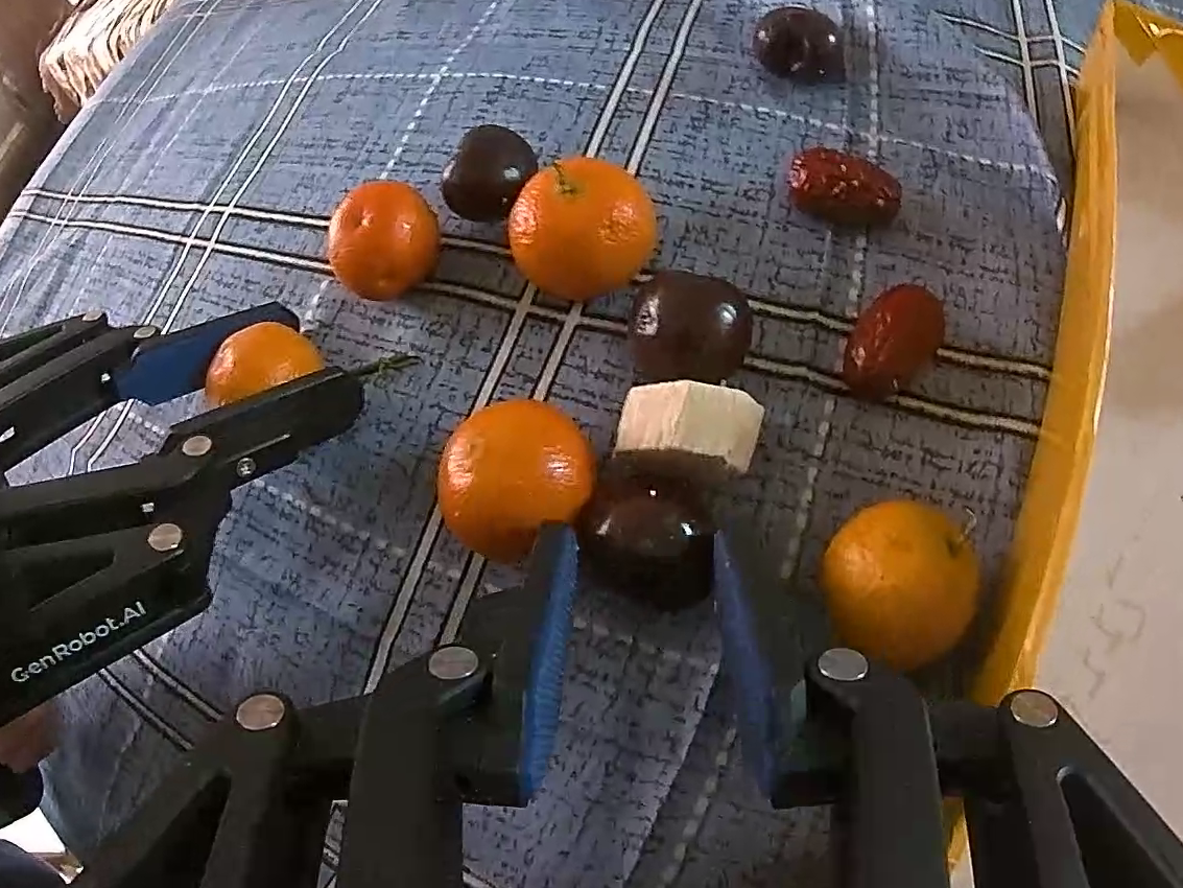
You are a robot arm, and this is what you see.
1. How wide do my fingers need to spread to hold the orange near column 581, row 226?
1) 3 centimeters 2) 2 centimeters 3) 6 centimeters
1
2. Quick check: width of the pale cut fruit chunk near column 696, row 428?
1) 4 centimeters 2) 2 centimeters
2
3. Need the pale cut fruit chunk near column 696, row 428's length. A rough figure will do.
3 centimeters.
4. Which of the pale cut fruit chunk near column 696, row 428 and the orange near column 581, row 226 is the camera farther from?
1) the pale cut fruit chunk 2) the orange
2
